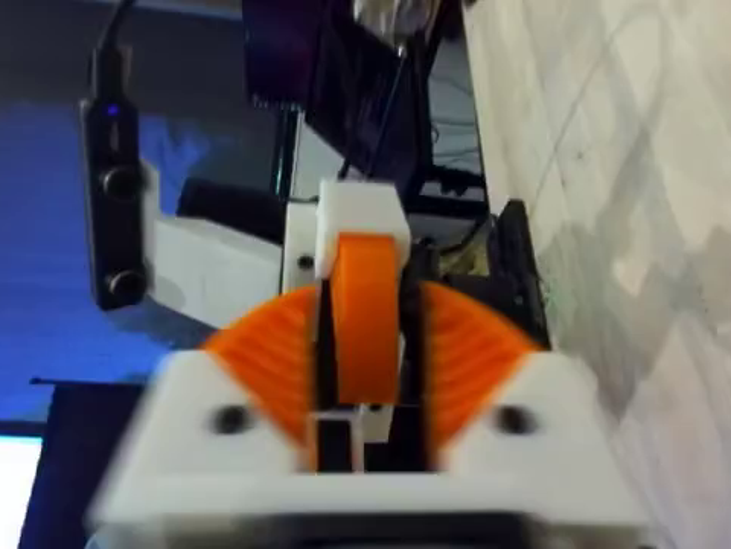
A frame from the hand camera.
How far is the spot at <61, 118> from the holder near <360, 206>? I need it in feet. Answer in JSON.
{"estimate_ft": 9.2}
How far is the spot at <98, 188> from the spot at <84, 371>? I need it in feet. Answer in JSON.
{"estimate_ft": 7.4}
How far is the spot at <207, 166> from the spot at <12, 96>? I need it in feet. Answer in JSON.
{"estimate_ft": 3.2}
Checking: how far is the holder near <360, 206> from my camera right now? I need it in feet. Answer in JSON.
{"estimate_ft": 0.7}
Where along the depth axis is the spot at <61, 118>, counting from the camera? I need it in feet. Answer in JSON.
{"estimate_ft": 8.4}
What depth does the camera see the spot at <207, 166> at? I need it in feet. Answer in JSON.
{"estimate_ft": 8.3}
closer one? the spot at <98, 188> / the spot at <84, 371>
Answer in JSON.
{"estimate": "spot at <98, 188>"}
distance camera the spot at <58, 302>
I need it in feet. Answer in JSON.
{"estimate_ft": 7.6}
